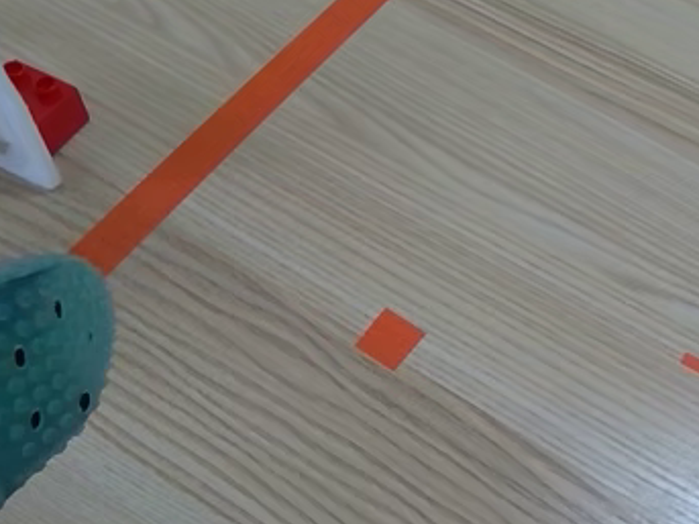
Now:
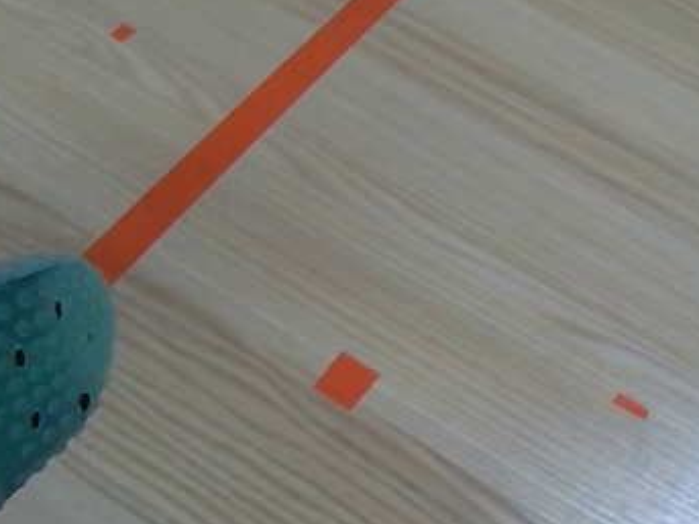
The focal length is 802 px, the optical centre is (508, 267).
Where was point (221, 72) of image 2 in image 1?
[256, 24]
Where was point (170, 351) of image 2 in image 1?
[203, 309]
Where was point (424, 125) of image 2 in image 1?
[470, 75]
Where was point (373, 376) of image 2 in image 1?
[419, 334]
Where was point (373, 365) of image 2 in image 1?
[419, 323]
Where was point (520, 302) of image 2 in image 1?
[577, 257]
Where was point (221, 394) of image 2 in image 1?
[257, 353]
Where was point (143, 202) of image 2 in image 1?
[176, 157]
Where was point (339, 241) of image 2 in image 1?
[381, 194]
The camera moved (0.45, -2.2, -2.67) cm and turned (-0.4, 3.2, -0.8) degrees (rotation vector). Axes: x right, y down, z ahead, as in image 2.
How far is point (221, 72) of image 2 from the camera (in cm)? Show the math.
Match in image 1: (256, 24)
Lens distortion: small
Without the rotation = (256, 24) rotated by (0.4, -3.2, 0.8) degrees = (209, 9)
Shift in y = 9 − 72 = -63 px
Pixels from centre = 9 − 267 = -258 px
Depth = (focal length × move down − pixels from centre × move ahead) ÷ shift = (802 × (-2.2) − (-258) × (-2.67)) ÷ (-63) = (-1764.4 − 688.86) ÷ (-63) = -2453.26 ÷ (-63) = 38.9 cm
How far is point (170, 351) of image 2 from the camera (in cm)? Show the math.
Match in image 1: (203, 309)
Lens distortion: small
Without the rotation = (203, 309) rotated by (0.4, -3.2, 0.8) degrees = (150, 300)
Shift in y = 300 − 351 = -51 px
Pixels from centre = 300 − 267 = 33 px
Depth = (focal length × move down − pixels from centre × move ahead) ÷ shift = (802 × (-2.2) − 33 × (-2.67)) ÷ (-51) = (-1764.4 − (-88.11)) ÷ (-51) = -1676.29 ÷ (-51) = 32.9 cm
